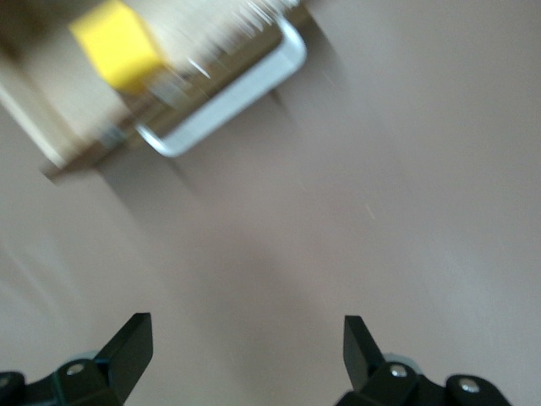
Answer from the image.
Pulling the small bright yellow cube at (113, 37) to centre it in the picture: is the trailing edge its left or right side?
left
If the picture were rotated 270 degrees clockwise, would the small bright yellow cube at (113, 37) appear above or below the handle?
below
